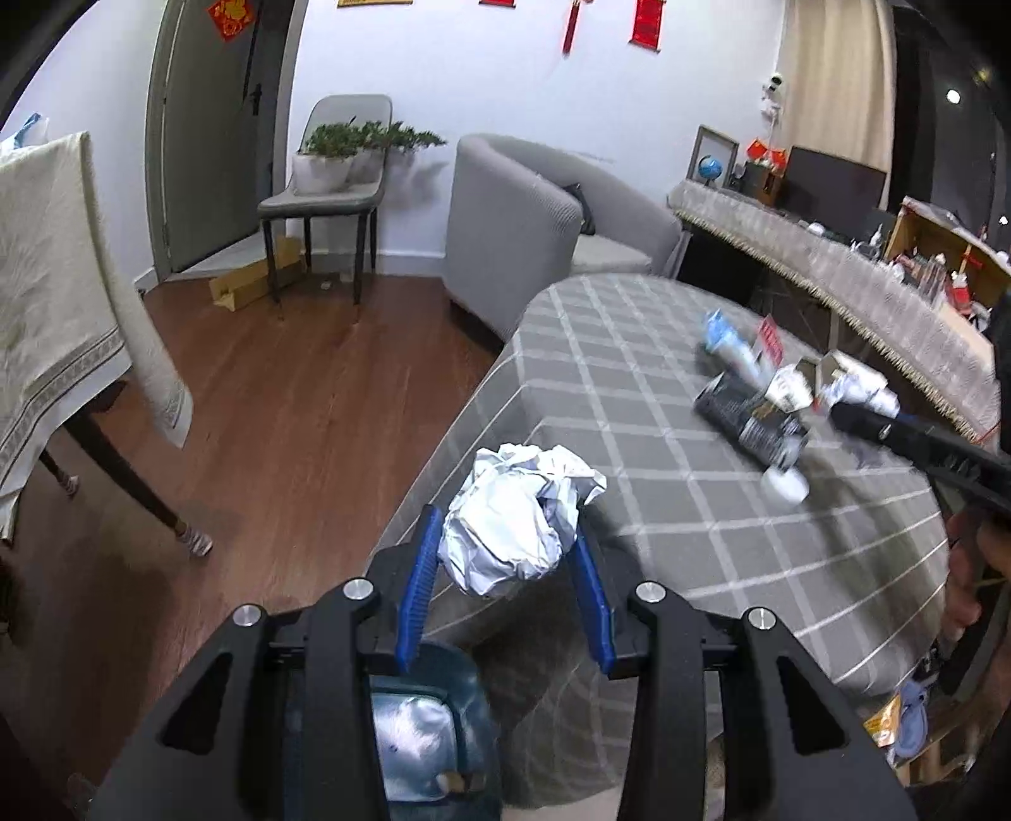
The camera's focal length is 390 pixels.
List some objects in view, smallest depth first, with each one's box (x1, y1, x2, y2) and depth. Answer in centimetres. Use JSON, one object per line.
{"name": "white round lid", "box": [761, 467, 810, 507], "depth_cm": 17.3}
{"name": "blue plastic wrapper", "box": [704, 310, 772, 393], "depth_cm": 24.5}
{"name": "gray chair", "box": [444, 135, 682, 339], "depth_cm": 93.4}
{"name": "green potted plant", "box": [293, 119, 363, 195], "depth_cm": 97.0}
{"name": "gray chair", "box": [258, 95, 392, 305], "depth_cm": 101.9}
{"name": "green potted plant", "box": [351, 121, 446, 182], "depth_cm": 104.8}
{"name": "cardboard box", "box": [209, 237, 305, 312], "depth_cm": 118.8}
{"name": "picture frame", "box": [686, 126, 740, 188], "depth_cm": 126.5}

